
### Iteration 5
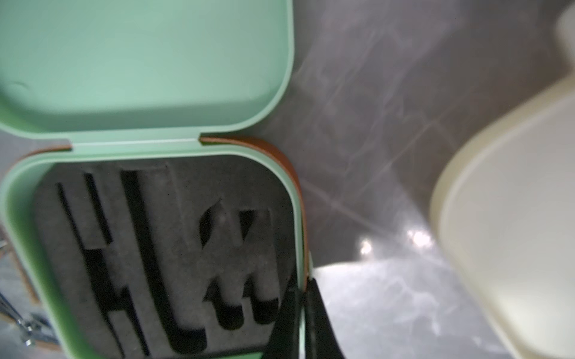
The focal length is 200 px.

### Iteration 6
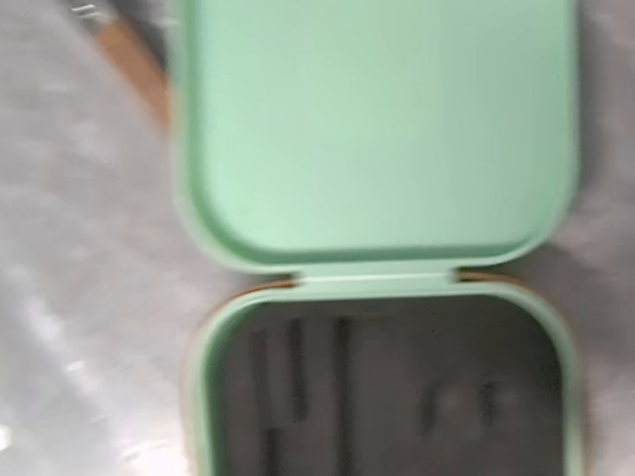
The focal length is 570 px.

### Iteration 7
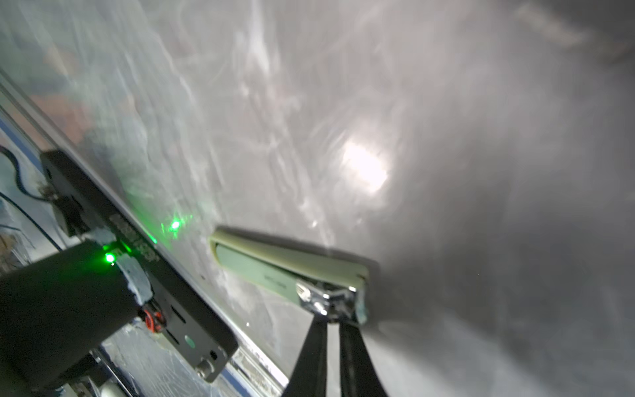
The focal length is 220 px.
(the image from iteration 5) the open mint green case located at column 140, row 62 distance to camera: 7.6 cm

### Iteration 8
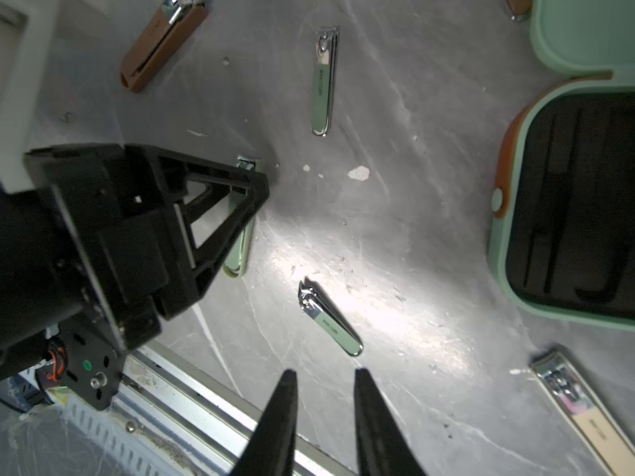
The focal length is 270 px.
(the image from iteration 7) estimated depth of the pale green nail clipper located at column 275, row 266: 8.9 cm
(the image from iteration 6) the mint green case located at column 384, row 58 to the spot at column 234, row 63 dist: 4.3 cm
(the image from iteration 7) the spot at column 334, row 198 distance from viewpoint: 7.4 cm
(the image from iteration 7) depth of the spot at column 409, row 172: 6.1 cm
